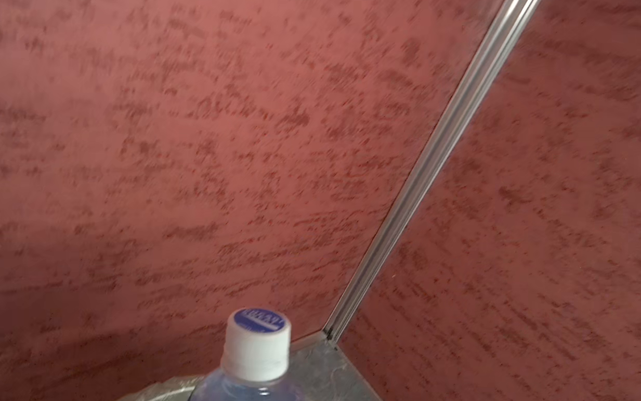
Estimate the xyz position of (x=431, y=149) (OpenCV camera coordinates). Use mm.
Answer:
(193, -83, 675)

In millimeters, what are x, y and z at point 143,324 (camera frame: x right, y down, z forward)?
(-227, 148, 412)

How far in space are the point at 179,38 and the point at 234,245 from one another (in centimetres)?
24.9

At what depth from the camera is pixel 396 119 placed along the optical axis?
559mm

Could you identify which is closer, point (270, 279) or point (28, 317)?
point (28, 317)

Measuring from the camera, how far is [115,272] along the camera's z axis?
1.125ft

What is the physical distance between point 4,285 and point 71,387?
0.615 feet

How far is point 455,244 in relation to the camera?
2.223ft

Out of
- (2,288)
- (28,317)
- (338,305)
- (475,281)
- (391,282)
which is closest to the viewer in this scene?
(2,288)

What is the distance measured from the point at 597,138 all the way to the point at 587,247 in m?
0.143

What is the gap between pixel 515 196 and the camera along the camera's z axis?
2.015ft

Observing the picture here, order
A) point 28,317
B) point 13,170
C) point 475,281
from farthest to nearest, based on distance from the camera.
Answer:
point 475,281
point 28,317
point 13,170

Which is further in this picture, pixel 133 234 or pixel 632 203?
pixel 632 203

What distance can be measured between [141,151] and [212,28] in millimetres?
113

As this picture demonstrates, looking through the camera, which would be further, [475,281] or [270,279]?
[475,281]

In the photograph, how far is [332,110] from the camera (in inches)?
17.41

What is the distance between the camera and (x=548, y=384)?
0.584m

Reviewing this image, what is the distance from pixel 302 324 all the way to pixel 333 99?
49.1 cm

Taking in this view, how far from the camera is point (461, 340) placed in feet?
2.196

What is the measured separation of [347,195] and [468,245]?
0.816 ft

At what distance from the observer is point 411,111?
57.7cm

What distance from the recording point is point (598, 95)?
0.550 meters

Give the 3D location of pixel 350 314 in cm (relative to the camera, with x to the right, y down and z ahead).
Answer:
(6.6, 25.4, 82.4)
